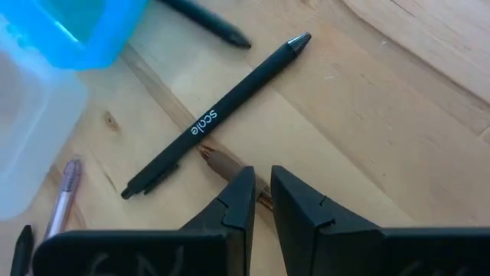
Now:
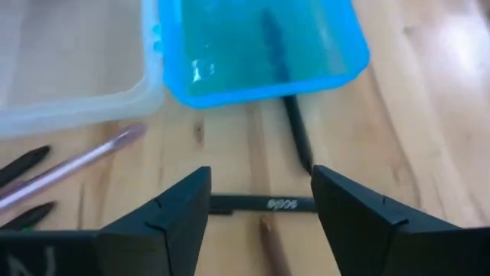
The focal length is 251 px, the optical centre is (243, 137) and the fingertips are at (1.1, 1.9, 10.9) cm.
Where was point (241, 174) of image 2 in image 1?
[167, 128]
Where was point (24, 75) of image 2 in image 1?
out of view
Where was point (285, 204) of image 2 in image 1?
[209, 119]
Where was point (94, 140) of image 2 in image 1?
[51, 195]
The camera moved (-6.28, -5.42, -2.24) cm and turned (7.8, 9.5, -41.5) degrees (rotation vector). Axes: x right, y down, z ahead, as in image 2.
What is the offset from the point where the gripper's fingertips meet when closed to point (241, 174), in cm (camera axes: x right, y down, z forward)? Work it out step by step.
Same point in image 1: (167, 128)
Lens distortion: small
With the camera's turn undone = (167, 128) rotated by (-7.8, -9.5, 41.5) degrees = (138, 94)
Disparity in x = 138 - 241 = -103 px
Pixels from centre = 138 - 243 = -105 px
Depth = (focal length * move right - pixels from centre * move ahead) / disparity = (251 * (-6.28) - (-105) * (-2.24)) / (-103) = (-1576.28 - 235.2) / (-103) = -1811.48 / (-103) = 17.6 cm
Right of the camera = (x - centre x) * depth / focal length = (241 - 243) * 17.6 / 251 = -0.1 cm
Down from the camera = (y - centre y) * depth / focal length = (174 - 137) * 17.6 / 251 = 2.6 cm
Offset = (right, down, depth) - fingertips = (-0.1, 2.6, 17.6) - (1.1, 1.9, 10.9) = (-1.2, 0.7, 6.7) cm
Between the fingers? no
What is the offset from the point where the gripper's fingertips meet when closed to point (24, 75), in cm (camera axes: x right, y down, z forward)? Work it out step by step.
Same point in image 1: out of view, so can't triangulate
Depth by eye ≈ 20.0 cm
Right of the camera ≈ -17.7 cm
Down from the camera ≈ -5.0 cm
Offset = (right, down, depth) - fingertips = (-17.7, -5.0, 20.0) - (1.1, 1.9, 10.9) = (-18.8, -6.9, 9.1) cm
Between the fingers? no
